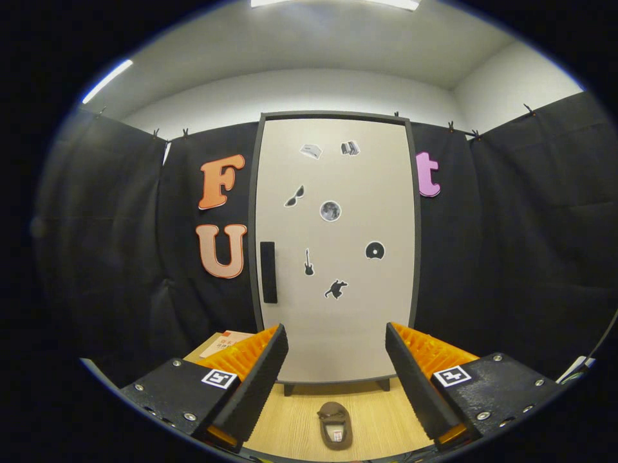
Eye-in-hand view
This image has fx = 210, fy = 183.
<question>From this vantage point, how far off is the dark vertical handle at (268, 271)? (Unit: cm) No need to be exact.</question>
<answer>43</answer>
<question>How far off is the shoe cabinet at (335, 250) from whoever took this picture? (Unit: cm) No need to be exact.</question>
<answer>44</answer>
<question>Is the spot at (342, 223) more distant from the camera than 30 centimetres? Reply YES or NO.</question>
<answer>YES</answer>
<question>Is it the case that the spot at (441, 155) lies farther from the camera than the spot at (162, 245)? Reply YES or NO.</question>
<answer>NO</answer>
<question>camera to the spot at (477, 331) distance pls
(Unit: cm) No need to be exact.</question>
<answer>79</answer>
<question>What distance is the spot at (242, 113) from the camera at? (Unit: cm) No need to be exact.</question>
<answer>124</answer>
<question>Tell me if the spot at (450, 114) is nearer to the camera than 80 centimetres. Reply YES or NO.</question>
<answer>NO</answer>
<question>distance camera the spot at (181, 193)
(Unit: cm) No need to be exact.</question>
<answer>121</answer>
